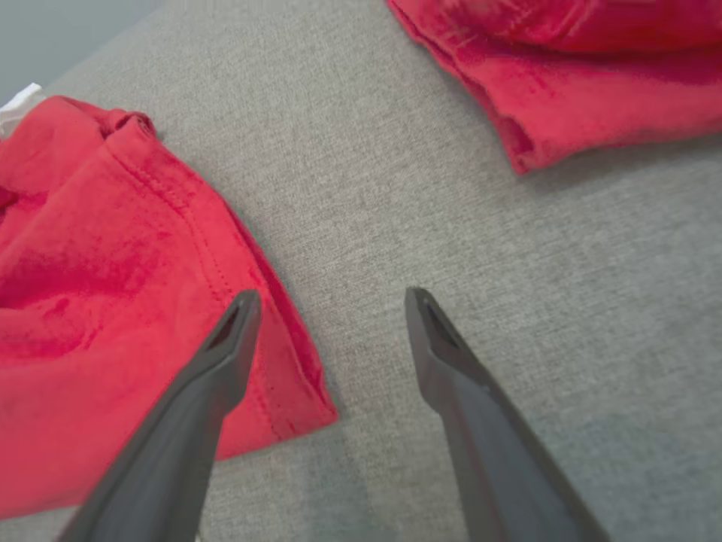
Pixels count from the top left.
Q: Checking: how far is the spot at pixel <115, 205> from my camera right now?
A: 0.137 m
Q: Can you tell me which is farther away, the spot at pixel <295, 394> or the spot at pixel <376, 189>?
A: the spot at pixel <376, 189>
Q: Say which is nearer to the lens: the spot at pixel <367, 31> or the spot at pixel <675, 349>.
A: the spot at pixel <675, 349>
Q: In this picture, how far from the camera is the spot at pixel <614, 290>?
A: 0.106 m
